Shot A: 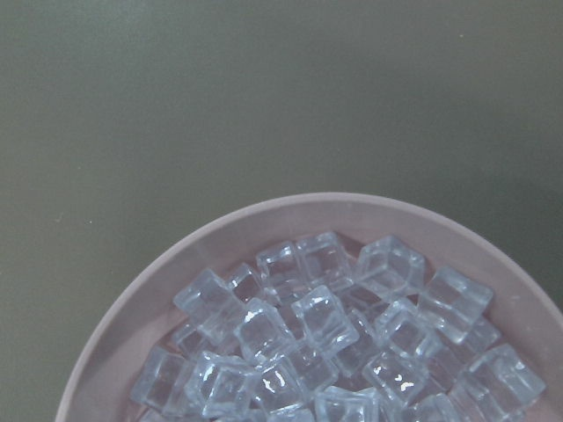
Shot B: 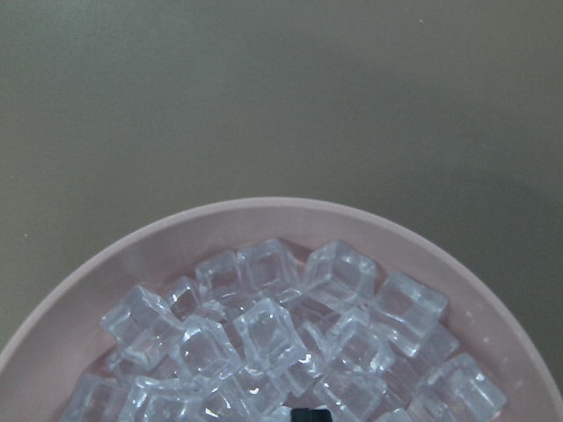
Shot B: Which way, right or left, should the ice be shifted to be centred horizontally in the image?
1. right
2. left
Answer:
2
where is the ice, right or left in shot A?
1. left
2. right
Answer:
2
